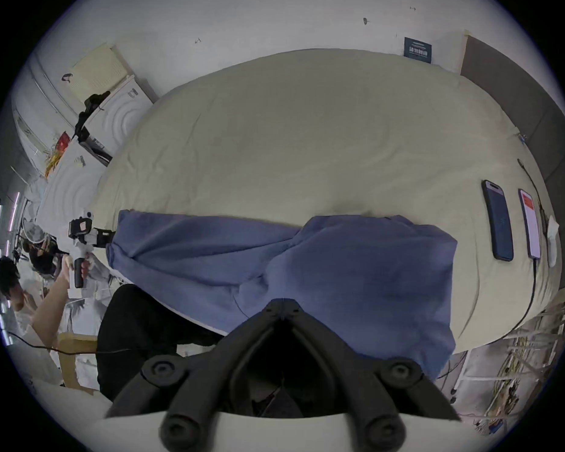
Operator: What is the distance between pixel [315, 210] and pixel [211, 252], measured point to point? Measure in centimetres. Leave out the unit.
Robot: 16.3
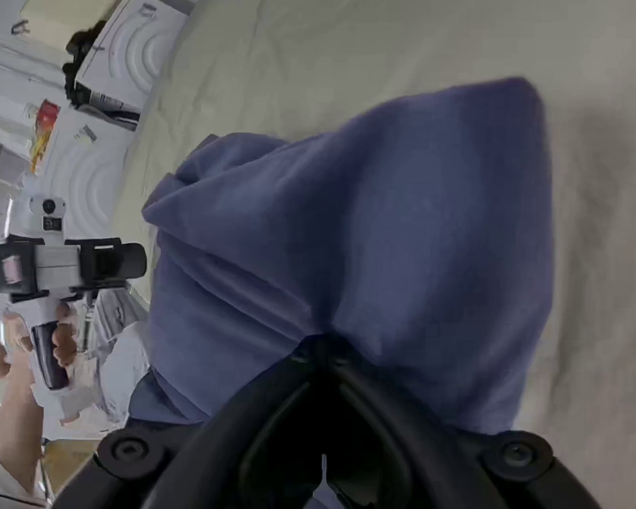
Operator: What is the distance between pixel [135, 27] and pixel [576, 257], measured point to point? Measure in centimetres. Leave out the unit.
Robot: 148.4
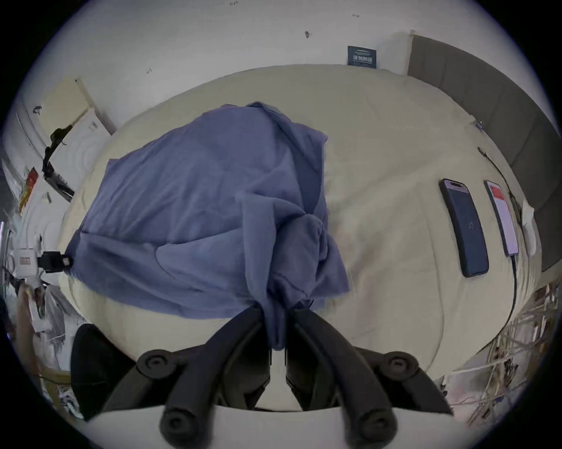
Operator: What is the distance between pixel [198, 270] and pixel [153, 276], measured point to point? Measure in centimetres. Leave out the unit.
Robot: 7.3
